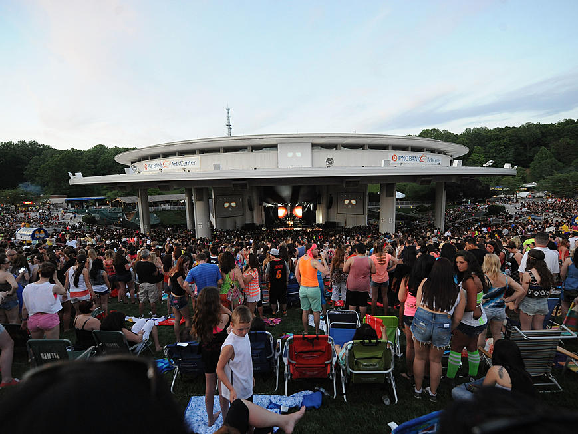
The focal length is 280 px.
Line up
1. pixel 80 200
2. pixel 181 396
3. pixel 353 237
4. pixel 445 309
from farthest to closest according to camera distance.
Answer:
pixel 80 200
pixel 353 237
pixel 181 396
pixel 445 309

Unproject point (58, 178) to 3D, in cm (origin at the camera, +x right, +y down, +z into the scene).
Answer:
(-4801, -793, 5923)

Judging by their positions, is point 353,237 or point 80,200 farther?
point 80,200

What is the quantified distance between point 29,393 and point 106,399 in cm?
16

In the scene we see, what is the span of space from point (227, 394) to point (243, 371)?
0.45 meters

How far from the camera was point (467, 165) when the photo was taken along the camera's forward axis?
7599 centimetres

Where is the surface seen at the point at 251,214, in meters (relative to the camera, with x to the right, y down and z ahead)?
(-4.01, -0.31, 30.15)

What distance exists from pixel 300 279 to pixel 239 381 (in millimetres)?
2717

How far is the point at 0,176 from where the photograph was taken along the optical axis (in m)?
66.9

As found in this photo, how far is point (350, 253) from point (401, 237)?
579cm

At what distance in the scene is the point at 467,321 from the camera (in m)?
4.15

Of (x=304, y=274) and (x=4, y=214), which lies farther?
(x=4, y=214)

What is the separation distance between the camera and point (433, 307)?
12.3ft

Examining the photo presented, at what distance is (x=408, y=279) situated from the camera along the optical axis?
15.7 feet

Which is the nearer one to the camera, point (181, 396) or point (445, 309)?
point (445, 309)

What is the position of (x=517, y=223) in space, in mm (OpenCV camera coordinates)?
(16651, 469, 20815)

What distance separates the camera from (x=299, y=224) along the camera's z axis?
32.4m

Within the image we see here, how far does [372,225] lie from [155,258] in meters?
22.4

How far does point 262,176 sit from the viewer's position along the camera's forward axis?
658 inches

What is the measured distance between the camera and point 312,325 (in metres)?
6.48

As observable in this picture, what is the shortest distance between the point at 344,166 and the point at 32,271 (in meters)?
21.5

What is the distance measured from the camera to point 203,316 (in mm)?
3483

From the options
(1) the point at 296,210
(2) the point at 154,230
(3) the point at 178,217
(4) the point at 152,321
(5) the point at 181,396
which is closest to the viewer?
(5) the point at 181,396
